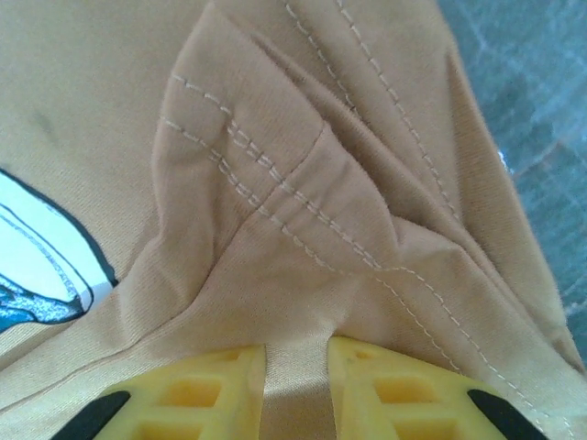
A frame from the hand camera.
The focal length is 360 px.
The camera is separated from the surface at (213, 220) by 0.072 metres.
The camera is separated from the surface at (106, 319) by 0.080 metres.
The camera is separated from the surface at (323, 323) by 0.080 metres.
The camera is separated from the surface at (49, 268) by 0.079 metres.
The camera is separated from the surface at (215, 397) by 0.070 metres.
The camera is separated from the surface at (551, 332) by 0.081 metres.
